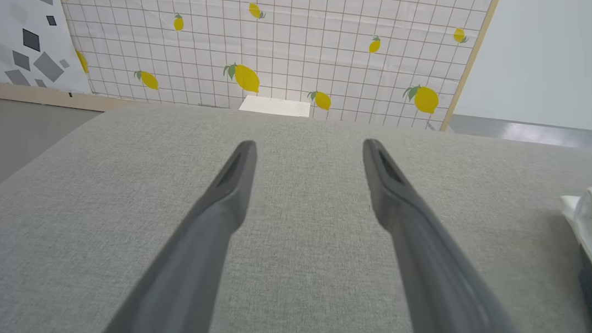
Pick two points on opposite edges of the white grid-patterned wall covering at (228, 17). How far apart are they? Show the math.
Real size ≈ 119.4 cm
Edge pixels: (64, 1), (474, 42)
Apparent size = √((474 − 64)² + (42 − 1)²) = 412 px
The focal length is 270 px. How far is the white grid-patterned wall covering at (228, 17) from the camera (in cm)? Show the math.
Depth = focal length × real size ÷ apparent size = 270 × 119.4 ÷ 412 = 78.2 cm
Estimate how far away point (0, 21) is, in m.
0.818
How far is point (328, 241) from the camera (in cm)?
21.4
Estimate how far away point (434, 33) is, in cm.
74.6
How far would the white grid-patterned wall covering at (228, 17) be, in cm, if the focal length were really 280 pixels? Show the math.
Depth = focal length × real size ÷ apparent size = 280 × 119.4 ÷ 412 = 81.1 cm
